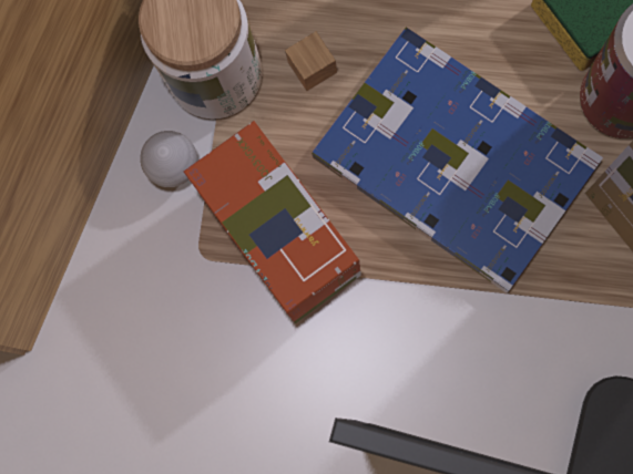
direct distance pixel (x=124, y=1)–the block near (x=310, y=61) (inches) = 5.8
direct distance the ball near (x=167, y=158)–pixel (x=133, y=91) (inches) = 2.8
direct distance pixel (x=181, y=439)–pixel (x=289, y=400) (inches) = 3.3
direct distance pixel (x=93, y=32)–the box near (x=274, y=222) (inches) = 6.8
